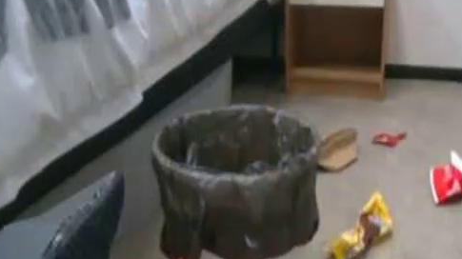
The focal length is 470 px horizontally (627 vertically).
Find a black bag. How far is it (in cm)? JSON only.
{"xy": [204, 152], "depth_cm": 77.6}
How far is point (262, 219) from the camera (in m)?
0.584
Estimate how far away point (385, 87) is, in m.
1.887
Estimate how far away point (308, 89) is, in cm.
184.8
